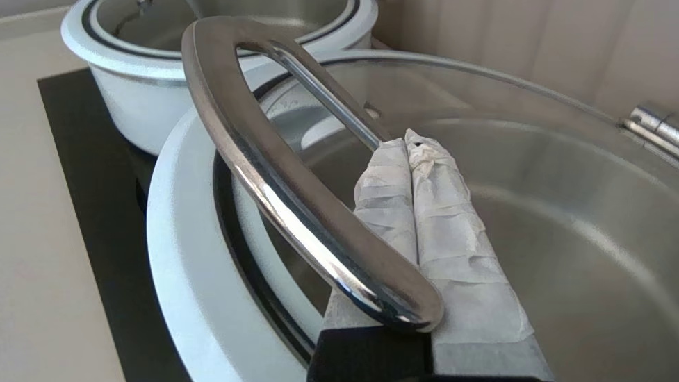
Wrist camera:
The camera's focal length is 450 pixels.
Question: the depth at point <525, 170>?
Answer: roughly 37.6 centimeters

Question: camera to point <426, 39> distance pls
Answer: roughly 58.7 centimeters

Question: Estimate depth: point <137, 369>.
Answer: roughly 33.1 centimeters

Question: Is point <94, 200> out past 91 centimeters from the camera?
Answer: no

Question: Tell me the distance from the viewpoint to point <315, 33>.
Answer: roughly 44.3 centimeters

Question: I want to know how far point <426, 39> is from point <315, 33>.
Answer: roughly 20.7 centimeters

